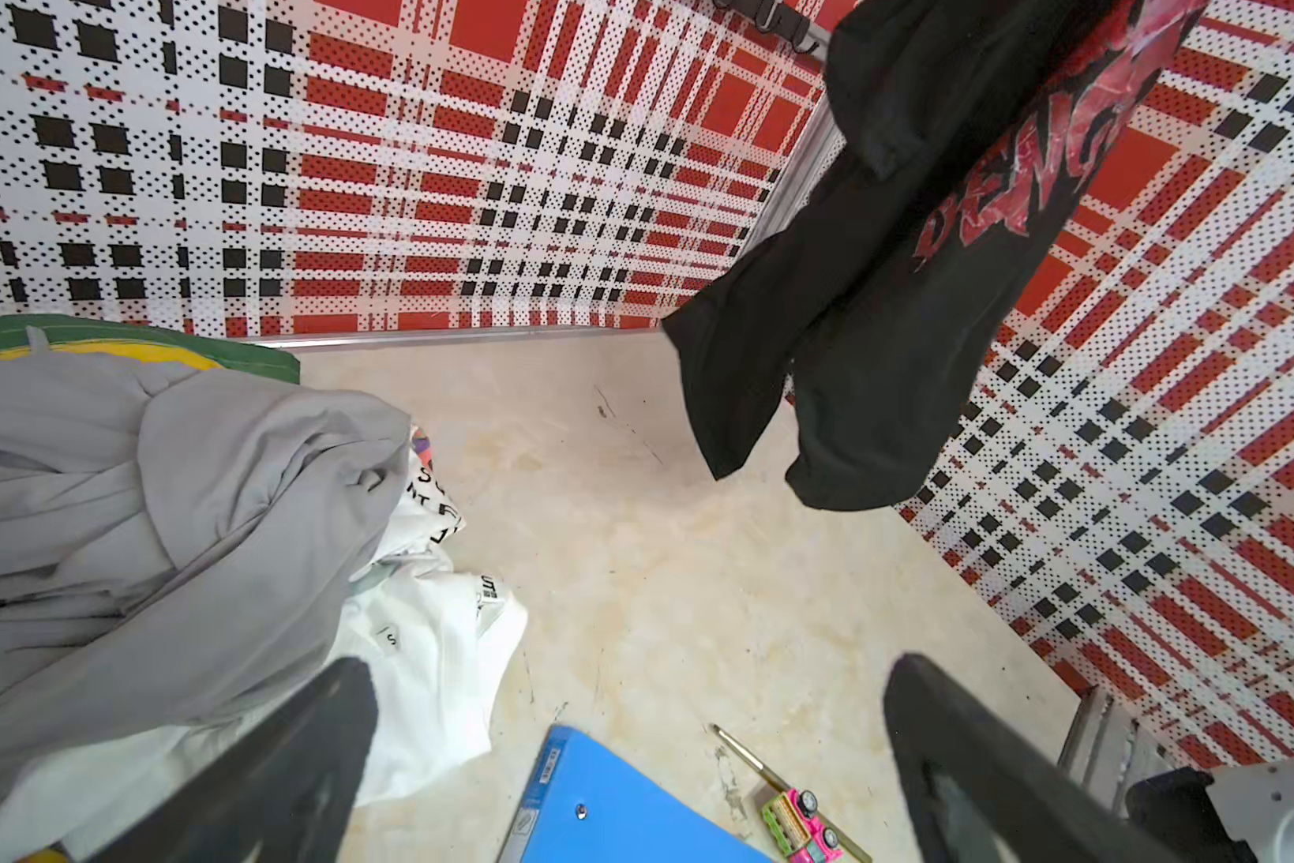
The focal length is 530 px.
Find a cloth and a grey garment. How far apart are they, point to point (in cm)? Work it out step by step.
Cloth: pixel (889, 315), depth ≈ 33.9 cm
Grey garment: pixel (131, 519), depth ≈ 27.6 cm
Difference in the image plane ≈ 43.7 cm
Depth difference = 33.9 - 27.6 = 6.3 cm
Straight-line distance = √(difference in the image plane² + depth difference²) = √(43.7² + 6.3²) = 44.2 cm
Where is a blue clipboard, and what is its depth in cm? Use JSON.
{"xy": [631, 821], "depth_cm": 35.4}
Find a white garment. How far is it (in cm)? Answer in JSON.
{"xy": [436, 624], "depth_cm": 35.6}
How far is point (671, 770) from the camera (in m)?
0.40
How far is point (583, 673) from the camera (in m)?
0.43
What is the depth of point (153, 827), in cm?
6.2
